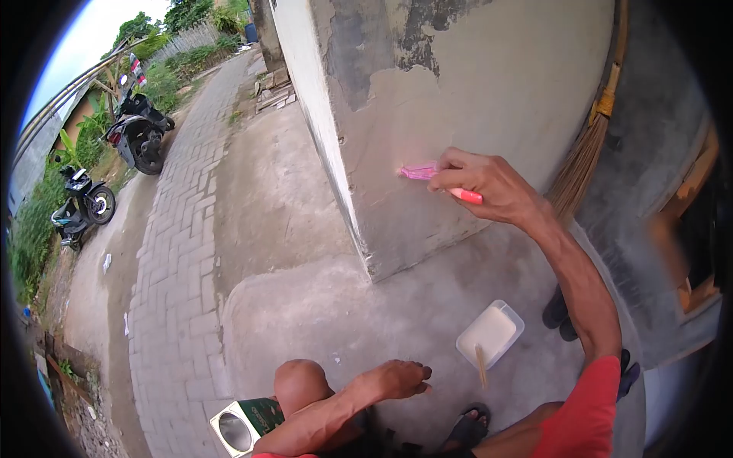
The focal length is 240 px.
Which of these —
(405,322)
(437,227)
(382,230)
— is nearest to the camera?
(382,230)

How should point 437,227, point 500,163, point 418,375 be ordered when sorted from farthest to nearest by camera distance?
1. point 437,227
2. point 418,375
3. point 500,163

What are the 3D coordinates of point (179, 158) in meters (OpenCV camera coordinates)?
(-1.966, -0.768, 1.746)

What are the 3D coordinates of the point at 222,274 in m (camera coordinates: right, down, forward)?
(-0.730, 0.207, 0.991)

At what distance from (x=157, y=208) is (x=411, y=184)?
2.16m

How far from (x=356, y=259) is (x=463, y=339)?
0.49 m

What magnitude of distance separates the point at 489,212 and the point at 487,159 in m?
0.06

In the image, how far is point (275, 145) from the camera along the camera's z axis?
1441mm

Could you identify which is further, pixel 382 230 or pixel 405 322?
pixel 405 322

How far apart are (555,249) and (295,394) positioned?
415 millimetres

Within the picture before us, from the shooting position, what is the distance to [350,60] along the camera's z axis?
21.1cm

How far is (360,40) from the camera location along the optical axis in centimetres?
19.4

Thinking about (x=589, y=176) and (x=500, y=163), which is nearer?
(x=500, y=163)

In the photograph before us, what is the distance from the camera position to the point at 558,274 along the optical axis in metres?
0.22

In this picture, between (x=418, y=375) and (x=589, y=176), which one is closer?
(x=418, y=375)

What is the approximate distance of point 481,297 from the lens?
705mm

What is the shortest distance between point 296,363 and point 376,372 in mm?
143

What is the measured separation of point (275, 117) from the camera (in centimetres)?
174.5

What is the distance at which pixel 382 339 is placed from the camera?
694 millimetres

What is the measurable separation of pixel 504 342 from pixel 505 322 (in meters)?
0.06

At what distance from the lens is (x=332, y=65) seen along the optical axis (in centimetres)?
20.9

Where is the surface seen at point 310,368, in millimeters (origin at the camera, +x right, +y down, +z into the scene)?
(-100, 226, 337)

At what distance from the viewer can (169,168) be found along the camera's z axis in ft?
5.56
